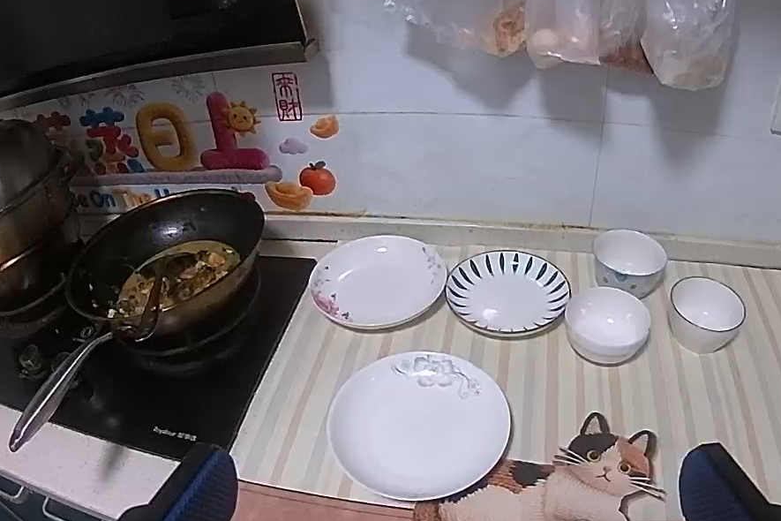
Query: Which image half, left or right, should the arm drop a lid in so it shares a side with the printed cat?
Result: right
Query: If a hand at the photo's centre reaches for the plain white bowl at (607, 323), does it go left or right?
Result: right
